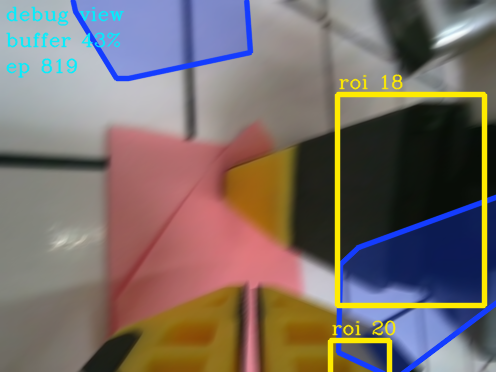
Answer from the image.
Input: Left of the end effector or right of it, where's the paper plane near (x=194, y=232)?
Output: Left.
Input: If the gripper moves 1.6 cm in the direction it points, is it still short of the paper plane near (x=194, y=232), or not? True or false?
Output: True.
